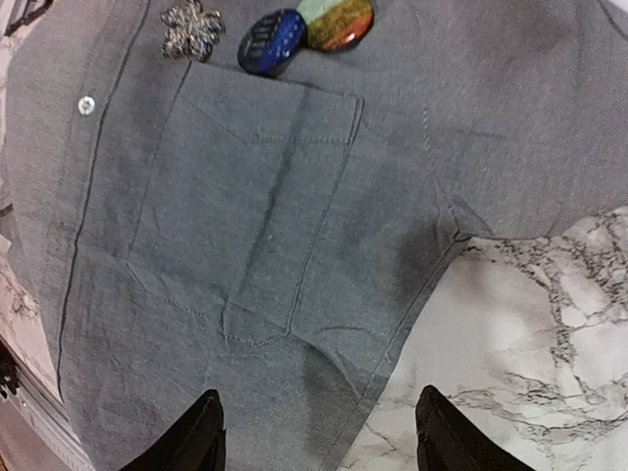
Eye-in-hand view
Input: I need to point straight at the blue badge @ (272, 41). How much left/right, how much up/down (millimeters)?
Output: left: 24 / up: 114
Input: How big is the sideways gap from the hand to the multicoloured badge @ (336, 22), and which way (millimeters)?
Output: right: 10
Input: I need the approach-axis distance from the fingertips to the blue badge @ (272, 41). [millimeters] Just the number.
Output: 124
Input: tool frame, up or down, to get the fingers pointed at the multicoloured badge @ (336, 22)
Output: up
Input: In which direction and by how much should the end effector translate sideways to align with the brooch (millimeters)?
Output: left: 74
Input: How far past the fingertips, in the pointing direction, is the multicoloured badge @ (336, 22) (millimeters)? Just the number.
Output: 118
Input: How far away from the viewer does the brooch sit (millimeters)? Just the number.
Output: 168
